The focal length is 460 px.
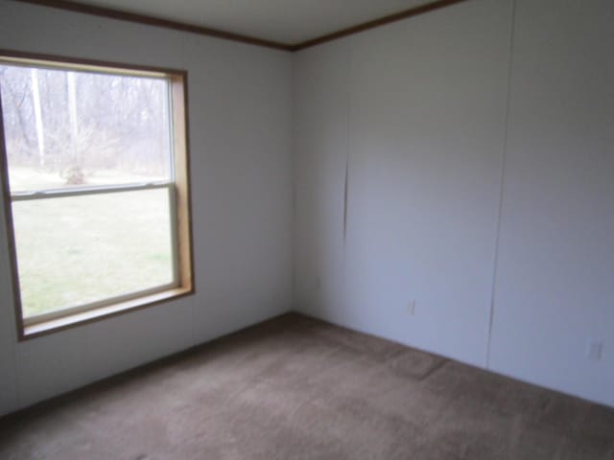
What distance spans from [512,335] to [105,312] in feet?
9.11

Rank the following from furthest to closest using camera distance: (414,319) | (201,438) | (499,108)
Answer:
(414,319) > (499,108) > (201,438)

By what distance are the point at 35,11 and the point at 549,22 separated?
301 cm

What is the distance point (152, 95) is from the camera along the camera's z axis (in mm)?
3336

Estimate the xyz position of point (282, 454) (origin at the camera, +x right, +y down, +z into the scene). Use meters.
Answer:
(-0.13, 1.17, 2.38)

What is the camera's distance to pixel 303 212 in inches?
168

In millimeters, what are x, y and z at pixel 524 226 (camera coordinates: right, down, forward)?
(1403, -22, 2959)

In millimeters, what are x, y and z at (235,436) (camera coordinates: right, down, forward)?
(-394, 1141, 2529)

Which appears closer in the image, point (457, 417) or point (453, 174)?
point (457, 417)

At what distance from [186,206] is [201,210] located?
0.48 feet

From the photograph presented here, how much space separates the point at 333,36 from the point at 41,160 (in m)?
2.36

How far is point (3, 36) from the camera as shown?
100.0 inches

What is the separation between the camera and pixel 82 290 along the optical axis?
3131 mm

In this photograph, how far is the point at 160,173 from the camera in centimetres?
348

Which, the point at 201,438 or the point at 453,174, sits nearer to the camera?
the point at 201,438

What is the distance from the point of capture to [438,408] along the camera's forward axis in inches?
110

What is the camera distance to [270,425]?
104 inches

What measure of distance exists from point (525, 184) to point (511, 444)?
1546mm

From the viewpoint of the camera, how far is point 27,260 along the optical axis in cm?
285

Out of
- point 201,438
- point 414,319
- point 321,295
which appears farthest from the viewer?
point 321,295

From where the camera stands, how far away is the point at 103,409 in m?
2.79

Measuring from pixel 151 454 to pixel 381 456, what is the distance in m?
1.19

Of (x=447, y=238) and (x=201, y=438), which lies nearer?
(x=201, y=438)
